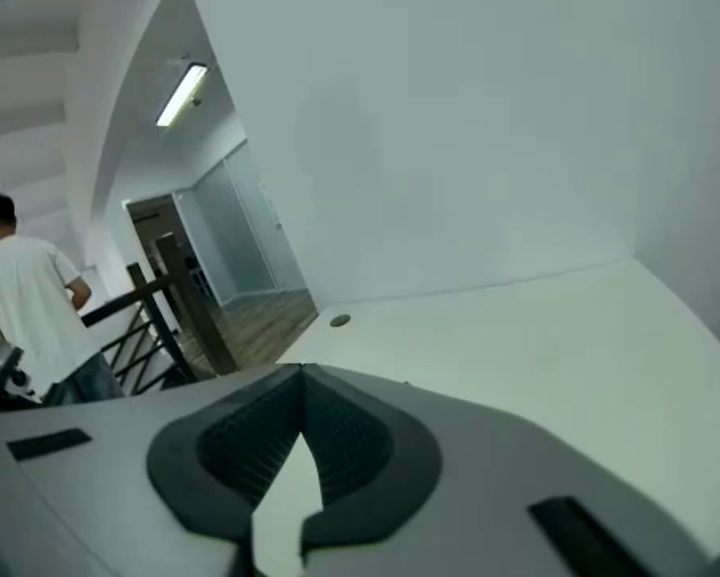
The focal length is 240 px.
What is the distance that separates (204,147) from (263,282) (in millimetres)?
2458

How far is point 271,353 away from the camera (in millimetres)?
2170

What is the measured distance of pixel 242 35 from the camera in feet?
1.288

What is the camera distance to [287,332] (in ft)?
8.118

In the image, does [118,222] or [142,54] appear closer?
[142,54]

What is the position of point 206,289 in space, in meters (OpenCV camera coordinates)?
(-2.744, 0.089, 3.778)

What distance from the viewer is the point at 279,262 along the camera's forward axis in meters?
3.536

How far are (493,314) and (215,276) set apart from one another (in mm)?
4310

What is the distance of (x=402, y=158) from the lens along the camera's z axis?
1.621ft

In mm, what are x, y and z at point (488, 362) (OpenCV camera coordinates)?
(224, 130, 414)

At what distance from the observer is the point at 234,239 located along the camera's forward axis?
3552 mm

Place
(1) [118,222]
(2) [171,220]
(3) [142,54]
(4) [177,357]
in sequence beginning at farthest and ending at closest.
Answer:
(2) [171,220] > (1) [118,222] > (4) [177,357] > (3) [142,54]

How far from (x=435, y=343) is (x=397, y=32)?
636mm

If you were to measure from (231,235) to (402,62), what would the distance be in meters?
3.880

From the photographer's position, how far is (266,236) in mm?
3368

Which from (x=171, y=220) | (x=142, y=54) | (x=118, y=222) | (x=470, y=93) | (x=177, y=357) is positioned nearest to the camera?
(x=470, y=93)

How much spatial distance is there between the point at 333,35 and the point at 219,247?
165.17 inches

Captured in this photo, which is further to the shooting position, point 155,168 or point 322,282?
point 155,168

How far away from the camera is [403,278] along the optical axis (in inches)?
25.56

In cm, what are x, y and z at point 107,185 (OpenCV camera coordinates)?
(-253.4, -98.3, 143.9)

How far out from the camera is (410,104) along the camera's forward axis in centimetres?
42.5

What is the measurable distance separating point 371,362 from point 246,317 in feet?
9.938
